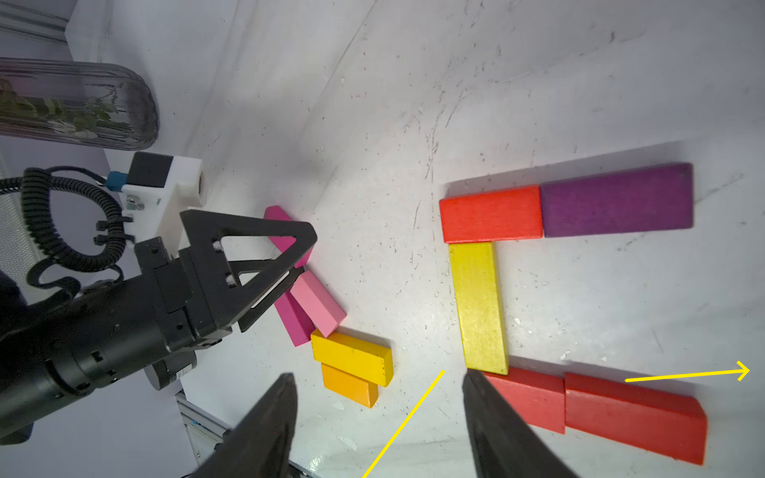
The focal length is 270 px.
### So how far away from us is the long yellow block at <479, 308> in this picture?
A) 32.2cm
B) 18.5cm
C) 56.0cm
B)

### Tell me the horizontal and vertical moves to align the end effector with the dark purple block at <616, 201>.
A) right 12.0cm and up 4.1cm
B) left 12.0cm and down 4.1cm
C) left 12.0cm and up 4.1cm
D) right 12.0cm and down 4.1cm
A)

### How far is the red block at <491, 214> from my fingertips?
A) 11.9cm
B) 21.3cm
A)

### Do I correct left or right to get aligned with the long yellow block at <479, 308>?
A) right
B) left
A)

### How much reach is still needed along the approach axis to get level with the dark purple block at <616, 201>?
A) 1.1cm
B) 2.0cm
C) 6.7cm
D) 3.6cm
C)

